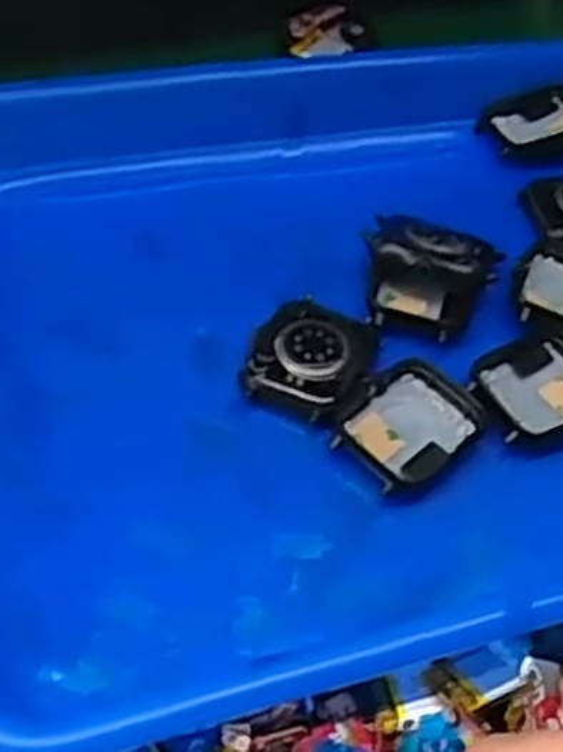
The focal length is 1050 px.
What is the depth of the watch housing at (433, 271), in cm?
36.1
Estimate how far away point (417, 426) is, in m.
0.324
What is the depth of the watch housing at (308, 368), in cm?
33.7
